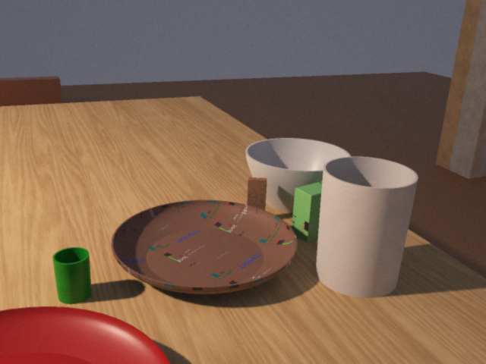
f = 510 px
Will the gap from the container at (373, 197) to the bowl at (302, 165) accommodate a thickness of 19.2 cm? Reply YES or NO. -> NO
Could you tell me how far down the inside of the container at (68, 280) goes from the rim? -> 3.9 cm
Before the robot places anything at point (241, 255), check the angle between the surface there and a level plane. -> 0 degrees
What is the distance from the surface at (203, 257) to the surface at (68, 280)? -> 16.8 cm
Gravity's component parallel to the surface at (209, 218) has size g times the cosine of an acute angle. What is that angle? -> 66 degrees
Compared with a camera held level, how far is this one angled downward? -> 21 degrees
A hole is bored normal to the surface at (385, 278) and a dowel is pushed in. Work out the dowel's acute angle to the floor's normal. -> 88 degrees
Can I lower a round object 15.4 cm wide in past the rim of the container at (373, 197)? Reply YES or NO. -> NO
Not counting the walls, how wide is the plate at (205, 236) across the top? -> 22.0 cm
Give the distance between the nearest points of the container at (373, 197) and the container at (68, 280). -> 25.3 cm
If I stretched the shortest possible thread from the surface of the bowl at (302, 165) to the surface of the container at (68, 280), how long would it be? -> 28.4 cm
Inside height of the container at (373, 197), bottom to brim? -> 13.0 cm
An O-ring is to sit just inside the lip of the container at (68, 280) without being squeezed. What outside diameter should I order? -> 3.2 cm
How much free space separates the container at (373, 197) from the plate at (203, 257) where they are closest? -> 2.4 cm
